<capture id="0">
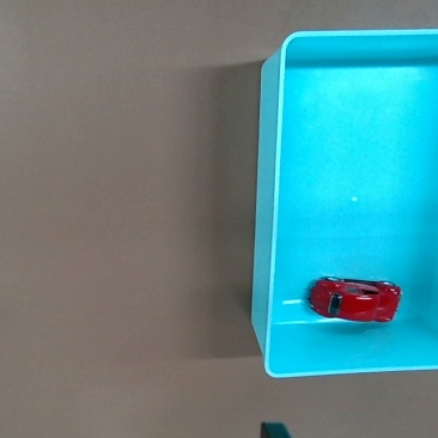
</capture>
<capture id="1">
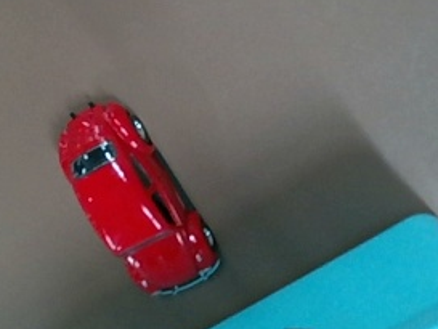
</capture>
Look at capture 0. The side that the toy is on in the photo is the right.
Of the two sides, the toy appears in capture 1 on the left.
